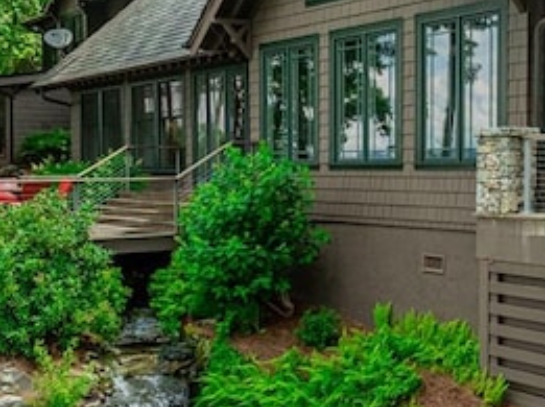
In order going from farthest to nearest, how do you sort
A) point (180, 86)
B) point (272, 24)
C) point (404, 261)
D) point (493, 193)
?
1. point (180, 86)
2. point (272, 24)
3. point (404, 261)
4. point (493, 193)

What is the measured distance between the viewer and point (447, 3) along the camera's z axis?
10507 mm

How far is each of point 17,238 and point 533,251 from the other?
6.10m

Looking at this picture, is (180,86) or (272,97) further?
(180,86)

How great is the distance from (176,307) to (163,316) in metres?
0.25

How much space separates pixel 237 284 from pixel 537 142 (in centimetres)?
429

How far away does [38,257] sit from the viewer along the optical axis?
35.4 feet

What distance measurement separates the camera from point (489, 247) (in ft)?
30.2

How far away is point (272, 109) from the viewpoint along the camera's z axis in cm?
1357

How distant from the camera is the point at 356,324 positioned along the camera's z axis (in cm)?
1188

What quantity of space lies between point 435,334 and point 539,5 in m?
3.93

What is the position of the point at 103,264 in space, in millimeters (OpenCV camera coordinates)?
(-2217, 799, 11545)

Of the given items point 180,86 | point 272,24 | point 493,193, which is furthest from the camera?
point 180,86

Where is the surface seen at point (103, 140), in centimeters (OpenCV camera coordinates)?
(-390, -145, 2039)

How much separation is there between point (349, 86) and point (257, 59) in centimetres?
226

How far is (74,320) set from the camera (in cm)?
1088

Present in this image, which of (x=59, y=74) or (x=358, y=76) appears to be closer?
(x=358, y=76)

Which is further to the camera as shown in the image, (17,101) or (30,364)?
(17,101)

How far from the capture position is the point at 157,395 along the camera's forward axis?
1074cm

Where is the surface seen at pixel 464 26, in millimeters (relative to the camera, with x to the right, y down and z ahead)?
(2303, -2121, 10360)

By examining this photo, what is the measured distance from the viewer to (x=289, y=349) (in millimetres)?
11107

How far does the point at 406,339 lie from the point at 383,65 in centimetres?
369

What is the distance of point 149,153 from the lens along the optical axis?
18.7 meters
